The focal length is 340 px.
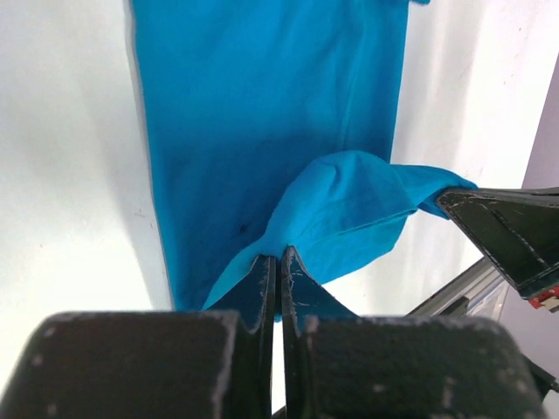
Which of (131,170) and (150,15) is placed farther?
(131,170)

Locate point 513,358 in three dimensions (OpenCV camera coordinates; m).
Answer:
(0.021, 0.014, 0.031)

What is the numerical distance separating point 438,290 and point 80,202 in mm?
484

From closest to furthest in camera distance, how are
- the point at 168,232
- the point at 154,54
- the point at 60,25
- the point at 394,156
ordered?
1. the point at 60,25
2. the point at 154,54
3. the point at 168,232
4. the point at 394,156

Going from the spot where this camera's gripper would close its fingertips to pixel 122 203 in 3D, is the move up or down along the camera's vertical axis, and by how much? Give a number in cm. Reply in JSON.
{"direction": "up", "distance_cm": 2.1}

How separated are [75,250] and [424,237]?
36.8 centimetres

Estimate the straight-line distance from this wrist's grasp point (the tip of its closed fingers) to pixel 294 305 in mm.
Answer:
68

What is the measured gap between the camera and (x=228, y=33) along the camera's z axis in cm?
18.3

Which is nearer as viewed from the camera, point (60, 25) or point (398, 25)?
point (60, 25)

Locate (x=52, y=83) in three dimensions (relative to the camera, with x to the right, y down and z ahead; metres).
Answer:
(-0.103, -0.056, 0.147)

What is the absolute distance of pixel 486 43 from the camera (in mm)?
351

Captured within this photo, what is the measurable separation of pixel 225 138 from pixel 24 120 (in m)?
0.10

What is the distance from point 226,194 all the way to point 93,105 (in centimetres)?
8.9

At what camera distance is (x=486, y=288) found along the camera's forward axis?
61.9 cm

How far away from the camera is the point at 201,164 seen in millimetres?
201

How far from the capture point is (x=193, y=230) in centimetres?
21.4

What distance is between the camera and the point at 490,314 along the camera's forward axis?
0.70 meters

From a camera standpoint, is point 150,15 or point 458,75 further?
point 458,75

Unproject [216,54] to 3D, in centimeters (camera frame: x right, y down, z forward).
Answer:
(-3.8, -8.5, 18.3)

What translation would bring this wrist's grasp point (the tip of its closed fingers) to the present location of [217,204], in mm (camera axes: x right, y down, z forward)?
(-42, -21, 69)

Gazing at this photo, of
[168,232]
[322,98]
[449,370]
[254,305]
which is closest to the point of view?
[449,370]

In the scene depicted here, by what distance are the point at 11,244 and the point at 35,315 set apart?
43mm

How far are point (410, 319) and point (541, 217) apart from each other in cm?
24.4

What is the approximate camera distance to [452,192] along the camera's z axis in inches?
9.36

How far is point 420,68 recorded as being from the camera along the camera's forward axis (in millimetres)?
298

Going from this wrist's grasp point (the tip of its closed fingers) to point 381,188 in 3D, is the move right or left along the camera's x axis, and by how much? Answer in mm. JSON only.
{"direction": "right", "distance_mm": 59}

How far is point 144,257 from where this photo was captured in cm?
20.2
